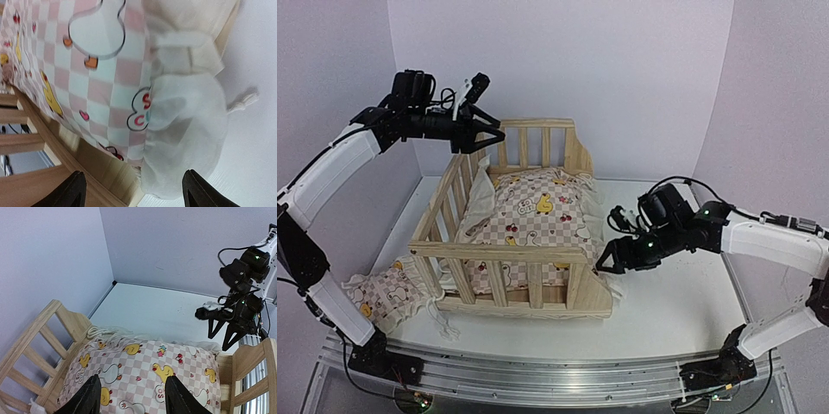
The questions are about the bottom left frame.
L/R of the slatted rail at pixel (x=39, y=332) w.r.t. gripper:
Left
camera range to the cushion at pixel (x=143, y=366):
26.6 cm
